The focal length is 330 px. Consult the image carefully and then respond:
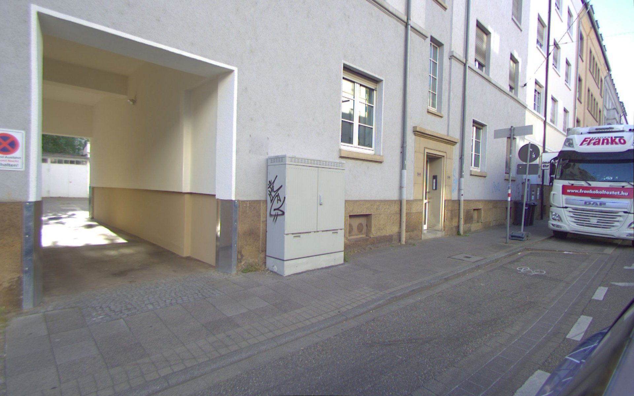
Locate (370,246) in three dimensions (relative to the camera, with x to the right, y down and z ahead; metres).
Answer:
(1.33, 1.14, 7.47)

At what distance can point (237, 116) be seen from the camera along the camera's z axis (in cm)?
510

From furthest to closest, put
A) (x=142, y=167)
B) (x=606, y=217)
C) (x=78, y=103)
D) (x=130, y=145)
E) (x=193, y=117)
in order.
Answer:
(x=78, y=103) → (x=606, y=217) → (x=130, y=145) → (x=142, y=167) → (x=193, y=117)

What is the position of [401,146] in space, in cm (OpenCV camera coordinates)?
(225, -118, 829)

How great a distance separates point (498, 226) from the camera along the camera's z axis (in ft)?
42.5

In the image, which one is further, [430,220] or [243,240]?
[430,220]

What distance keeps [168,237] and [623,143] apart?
1285 centimetres

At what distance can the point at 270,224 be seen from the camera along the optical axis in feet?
17.8

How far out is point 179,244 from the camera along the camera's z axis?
645 cm

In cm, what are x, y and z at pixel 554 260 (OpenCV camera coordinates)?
(538, 141, 730)

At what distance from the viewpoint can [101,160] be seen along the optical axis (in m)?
11.4

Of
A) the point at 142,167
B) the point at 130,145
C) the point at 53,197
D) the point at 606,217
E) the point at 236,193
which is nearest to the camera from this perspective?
the point at 236,193

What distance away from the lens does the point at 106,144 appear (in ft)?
35.7

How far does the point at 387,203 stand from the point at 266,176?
3504 millimetres

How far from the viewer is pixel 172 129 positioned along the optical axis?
6.57m

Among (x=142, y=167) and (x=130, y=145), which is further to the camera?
(x=130, y=145)

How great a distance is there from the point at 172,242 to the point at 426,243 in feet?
19.9

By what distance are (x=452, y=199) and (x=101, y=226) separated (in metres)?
10.8

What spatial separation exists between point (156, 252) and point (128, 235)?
2.43 metres

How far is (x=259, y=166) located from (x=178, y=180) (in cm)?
195

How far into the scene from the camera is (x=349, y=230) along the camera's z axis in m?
7.23

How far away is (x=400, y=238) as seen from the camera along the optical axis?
833 centimetres

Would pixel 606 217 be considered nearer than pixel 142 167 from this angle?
No
